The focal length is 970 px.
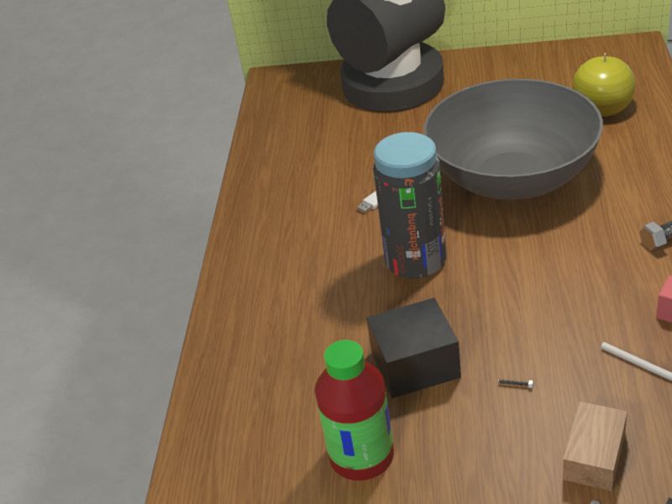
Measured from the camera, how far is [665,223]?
3.189 feet

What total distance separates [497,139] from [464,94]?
0.07m

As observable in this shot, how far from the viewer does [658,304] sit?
887 mm

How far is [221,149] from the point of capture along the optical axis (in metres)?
2.71

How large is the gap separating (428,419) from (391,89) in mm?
502

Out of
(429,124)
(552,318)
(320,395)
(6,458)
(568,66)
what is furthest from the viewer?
(6,458)

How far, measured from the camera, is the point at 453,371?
0.87m

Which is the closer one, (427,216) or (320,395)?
(320,395)

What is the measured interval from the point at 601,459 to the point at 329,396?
21.7 centimetres

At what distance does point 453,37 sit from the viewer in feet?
4.33

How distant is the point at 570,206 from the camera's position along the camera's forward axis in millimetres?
1040

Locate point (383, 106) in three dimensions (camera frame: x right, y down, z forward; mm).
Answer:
(60, -183, 1221)

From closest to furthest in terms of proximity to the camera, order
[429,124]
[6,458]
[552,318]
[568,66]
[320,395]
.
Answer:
1. [320,395]
2. [552,318]
3. [429,124]
4. [568,66]
5. [6,458]

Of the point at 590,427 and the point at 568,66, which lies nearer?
the point at 590,427

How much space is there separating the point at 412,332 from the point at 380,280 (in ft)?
0.45

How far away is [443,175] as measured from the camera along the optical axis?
1.11 meters

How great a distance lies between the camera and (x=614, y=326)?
0.90 metres

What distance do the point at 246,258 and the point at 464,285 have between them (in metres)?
0.24

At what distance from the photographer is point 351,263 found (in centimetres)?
101.5

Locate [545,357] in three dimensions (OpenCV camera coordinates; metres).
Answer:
(0.190, 0.095, 0.880)

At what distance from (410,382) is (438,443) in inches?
2.49

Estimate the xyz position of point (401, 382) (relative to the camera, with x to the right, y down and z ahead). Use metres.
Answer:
(0.058, 0.115, 0.857)
